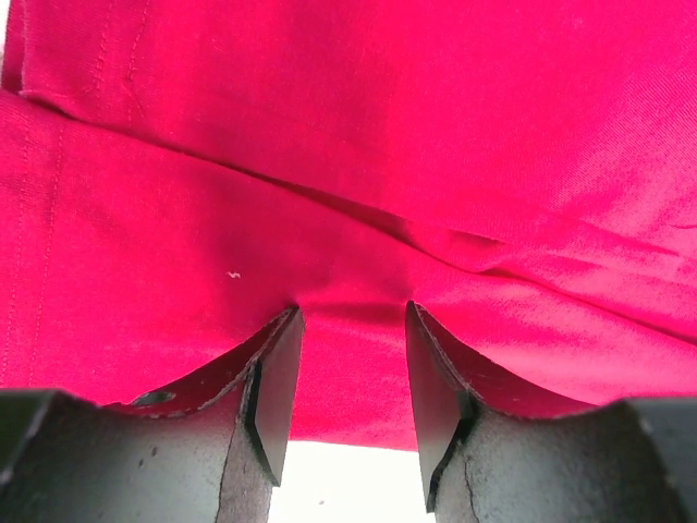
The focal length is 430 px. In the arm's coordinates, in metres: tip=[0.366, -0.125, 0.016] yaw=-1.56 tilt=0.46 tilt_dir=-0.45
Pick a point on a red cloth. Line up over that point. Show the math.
Red cloth: at (219, 162)
Spot straight below the gripper: (345, 304)
Error right in the image ≈ -0.036 m
Error up in the image ≈ 0.054 m
Image right, in the arm's axes = (cos(yaw), sin(yaw)) = (cos(-1.56), sin(-1.56)) = (0.011, -1.000)
Image up, in the arm's axes = (-sin(yaw), cos(yaw)) = (1.000, 0.011)
Move = error right × image right + error up × image up = -0.036 × (0.011, -1.000) + 0.054 × (1.000, 0.011) = (0.054, 0.037) m
Target = tip + move = (0.366, -0.125) + (0.054, 0.037) = (0.420, -0.088) m
Distance to move = √(0.054² + 0.037²) = 0.065 m
Already lined up (within 0.02 m)? 0.065 ≥ 0.02, so no
